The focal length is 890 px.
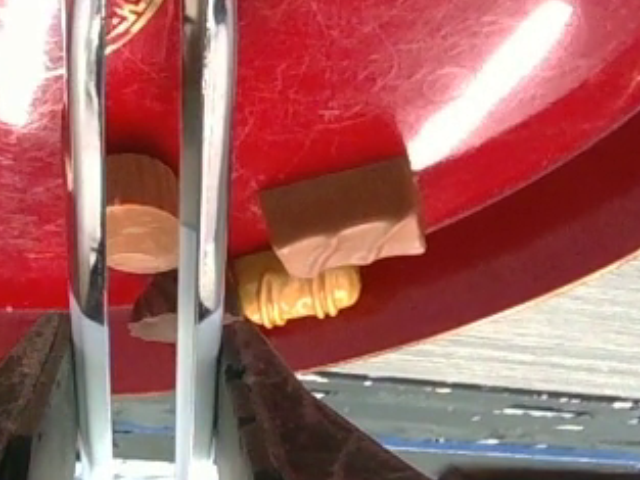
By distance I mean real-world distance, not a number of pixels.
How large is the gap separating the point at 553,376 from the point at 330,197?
183mm

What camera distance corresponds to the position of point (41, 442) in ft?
0.314

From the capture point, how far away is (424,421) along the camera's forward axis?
39.0cm

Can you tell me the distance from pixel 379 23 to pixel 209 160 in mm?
63

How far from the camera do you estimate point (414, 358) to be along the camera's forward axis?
326 millimetres

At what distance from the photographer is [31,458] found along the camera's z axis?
0.290 feet

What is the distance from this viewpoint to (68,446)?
127mm

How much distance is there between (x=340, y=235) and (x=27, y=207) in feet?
0.243

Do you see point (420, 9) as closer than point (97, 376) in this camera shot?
No

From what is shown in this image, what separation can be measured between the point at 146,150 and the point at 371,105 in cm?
4.8

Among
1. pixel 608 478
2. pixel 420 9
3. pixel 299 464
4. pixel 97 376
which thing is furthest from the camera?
pixel 420 9

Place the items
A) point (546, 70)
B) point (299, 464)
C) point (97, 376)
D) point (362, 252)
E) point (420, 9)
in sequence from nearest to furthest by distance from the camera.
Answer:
1. point (299, 464)
2. point (97, 376)
3. point (420, 9)
4. point (546, 70)
5. point (362, 252)

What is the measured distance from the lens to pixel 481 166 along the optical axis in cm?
21.2

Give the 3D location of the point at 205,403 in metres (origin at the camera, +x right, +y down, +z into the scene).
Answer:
(-0.018, 0.025, 0.133)

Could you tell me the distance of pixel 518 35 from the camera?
0.570ft

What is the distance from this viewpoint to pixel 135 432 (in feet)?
1.163

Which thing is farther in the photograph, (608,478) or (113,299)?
(113,299)

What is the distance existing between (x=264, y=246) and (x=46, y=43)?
0.093 m

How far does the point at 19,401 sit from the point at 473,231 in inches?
5.93

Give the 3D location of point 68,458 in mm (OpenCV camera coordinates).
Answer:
(-37, 33, 128)

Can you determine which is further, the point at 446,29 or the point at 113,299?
the point at 113,299

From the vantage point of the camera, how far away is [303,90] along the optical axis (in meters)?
0.179

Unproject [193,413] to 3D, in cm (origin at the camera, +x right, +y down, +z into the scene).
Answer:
(-1.9, 2.6, 13.3)
